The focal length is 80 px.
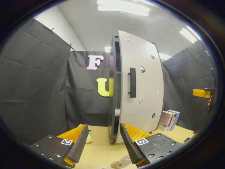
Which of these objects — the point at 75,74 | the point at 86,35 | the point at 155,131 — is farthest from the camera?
the point at 86,35

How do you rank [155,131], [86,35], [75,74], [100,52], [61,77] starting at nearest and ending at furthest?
[155,131], [61,77], [75,74], [100,52], [86,35]

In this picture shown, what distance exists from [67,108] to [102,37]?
2760 mm

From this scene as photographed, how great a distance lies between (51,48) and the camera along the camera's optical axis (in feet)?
2.227

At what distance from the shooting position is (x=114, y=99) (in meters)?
0.436

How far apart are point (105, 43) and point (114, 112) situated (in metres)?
3.046

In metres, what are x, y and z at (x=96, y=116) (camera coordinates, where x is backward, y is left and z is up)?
(-1.005, 0.227, -0.552)

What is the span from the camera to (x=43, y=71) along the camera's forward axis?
0.592 meters

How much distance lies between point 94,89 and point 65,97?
0.477 metres

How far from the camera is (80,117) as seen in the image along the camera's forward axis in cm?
95.7

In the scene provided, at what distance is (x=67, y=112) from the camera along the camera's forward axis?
926mm

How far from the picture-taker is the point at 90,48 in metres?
2.911

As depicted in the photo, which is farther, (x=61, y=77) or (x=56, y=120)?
(x=61, y=77)

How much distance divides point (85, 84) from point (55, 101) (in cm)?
53.8

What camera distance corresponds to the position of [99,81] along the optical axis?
1.186 metres

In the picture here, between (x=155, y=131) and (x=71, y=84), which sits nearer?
(x=155, y=131)

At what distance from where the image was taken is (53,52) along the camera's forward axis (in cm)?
73.8

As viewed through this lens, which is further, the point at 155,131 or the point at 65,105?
the point at 65,105

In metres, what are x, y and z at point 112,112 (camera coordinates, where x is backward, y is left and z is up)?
(-0.430, -0.005, -0.196)

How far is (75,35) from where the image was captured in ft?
5.932

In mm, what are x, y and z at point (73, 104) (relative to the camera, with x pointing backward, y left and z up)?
(-973, 567, -338)

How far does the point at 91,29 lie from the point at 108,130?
9.722ft

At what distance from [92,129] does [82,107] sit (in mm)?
432
